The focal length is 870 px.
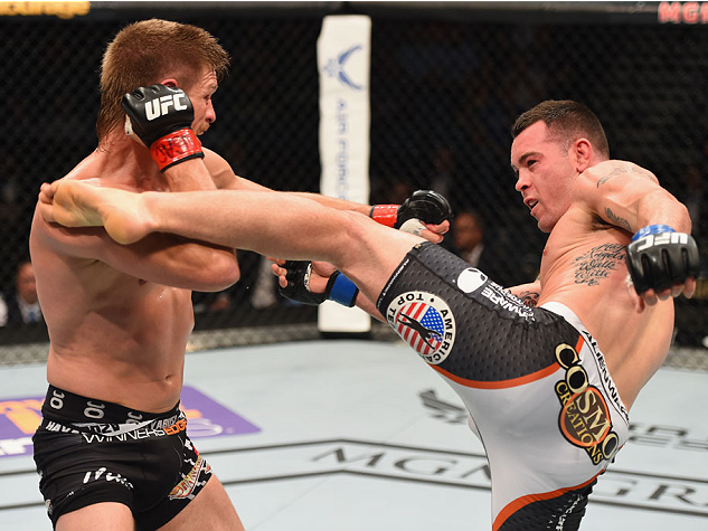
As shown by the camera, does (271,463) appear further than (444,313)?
Yes

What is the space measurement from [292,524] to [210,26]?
15.2ft

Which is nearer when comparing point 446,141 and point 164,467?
point 164,467

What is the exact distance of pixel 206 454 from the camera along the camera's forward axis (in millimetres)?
3534

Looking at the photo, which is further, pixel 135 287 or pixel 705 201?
pixel 705 201

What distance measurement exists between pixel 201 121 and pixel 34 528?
5.61 ft

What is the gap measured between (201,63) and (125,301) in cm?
52

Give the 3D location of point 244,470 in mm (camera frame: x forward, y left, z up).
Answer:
(3388, 426, -796)

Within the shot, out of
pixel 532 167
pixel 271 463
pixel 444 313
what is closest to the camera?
pixel 444 313

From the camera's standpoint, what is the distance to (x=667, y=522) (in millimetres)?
2939

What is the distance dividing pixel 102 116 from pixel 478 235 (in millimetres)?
3889

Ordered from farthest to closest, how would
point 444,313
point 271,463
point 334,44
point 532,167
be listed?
point 334,44
point 271,463
point 532,167
point 444,313

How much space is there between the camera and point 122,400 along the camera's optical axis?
1819 mm

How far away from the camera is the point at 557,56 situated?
6.77 m

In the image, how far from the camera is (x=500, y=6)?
16.8 ft

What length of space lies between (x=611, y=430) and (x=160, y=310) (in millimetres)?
994

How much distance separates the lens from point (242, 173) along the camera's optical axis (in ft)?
21.1

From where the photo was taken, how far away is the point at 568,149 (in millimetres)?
2237

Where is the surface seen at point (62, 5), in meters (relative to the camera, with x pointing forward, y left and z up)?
(4.82, 1.61, 1.44)

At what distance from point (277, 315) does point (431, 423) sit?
6.87 feet

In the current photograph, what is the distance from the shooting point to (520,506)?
1860 millimetres

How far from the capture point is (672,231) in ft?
5.14

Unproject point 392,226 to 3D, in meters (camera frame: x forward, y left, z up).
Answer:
(2.22, -0.10, 0.10)
